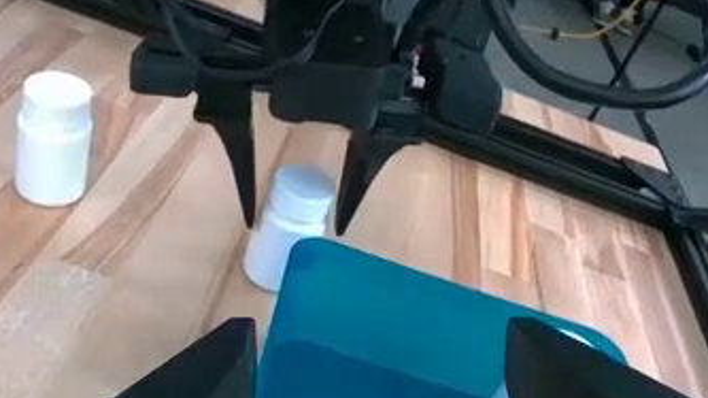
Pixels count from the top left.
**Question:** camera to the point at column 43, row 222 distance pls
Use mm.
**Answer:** 392mm

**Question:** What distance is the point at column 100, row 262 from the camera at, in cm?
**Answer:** 38cm

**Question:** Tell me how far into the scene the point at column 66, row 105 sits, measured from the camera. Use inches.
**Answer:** 15in

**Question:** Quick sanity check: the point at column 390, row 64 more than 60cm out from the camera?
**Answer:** nope

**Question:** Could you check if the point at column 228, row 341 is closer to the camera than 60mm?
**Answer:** nope

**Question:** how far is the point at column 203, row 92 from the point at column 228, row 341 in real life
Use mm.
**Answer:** 262mm

